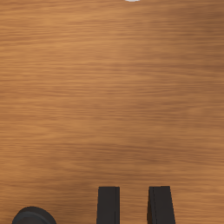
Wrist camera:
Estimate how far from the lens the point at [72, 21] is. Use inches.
I'd say 21.4in.

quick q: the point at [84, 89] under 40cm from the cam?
no

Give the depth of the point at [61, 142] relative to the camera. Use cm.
The camera is 62.5cm from the point at [61, 142].

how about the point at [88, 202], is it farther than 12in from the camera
yes

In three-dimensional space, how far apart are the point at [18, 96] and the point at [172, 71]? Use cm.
It comes to 26.9cm.

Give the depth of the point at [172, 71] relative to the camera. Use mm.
Around 533mm.

